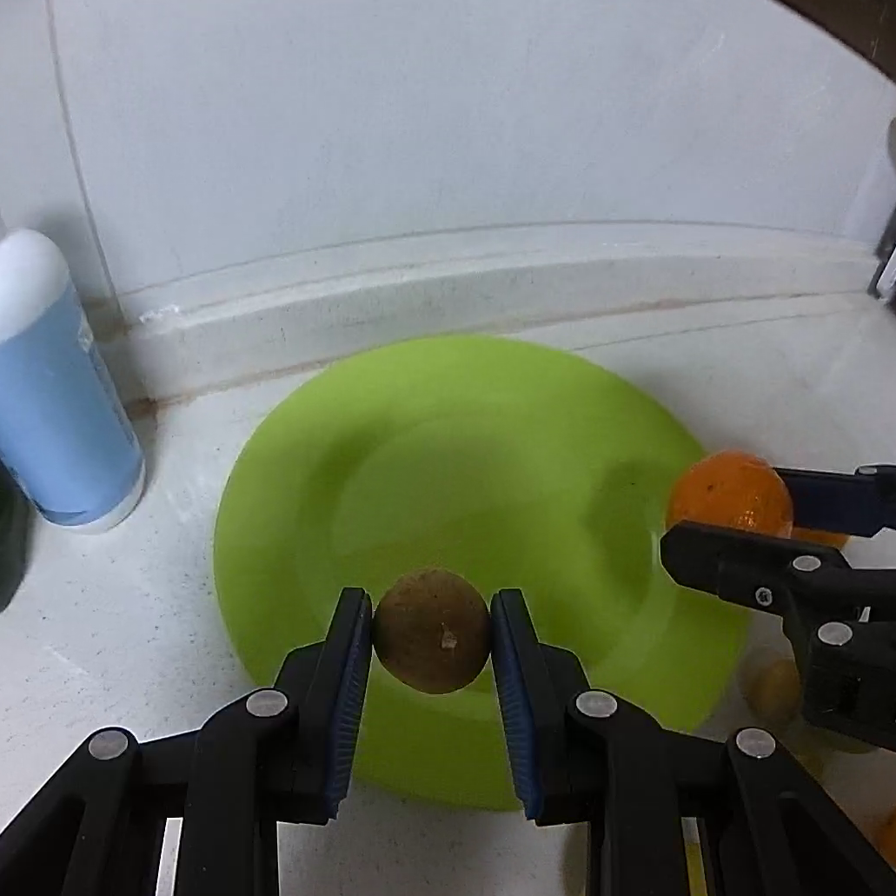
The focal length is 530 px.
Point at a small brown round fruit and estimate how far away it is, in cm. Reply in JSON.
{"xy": [434, 617], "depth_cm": 10.9}
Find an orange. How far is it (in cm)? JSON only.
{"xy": [728, 487], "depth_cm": 13.2}
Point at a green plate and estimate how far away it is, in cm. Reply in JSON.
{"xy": [506, 464], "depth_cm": 23.9}
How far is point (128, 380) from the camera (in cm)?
24.3
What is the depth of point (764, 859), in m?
0.041
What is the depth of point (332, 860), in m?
0.137
